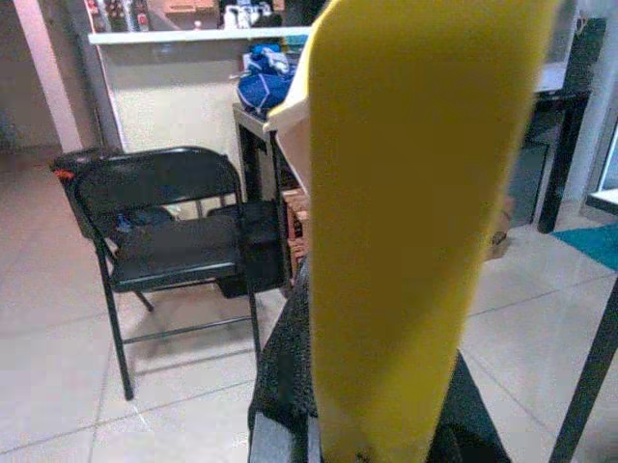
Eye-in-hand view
1. Are the camera and the spot at pixel [591, 393] less than 100 cm apart? Reply YES or NO.
YES.
2. Camera-to-spot at pixel [141, 396] range?
107.1 cm.
3. Point to the yellow package, then give the depth in centimetres. Write 'NOT_FOUND' for anything that's not in the picture.
[406, 193], 5.8 cm
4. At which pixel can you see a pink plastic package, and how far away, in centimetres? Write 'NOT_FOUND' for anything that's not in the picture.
NOT_FOUND
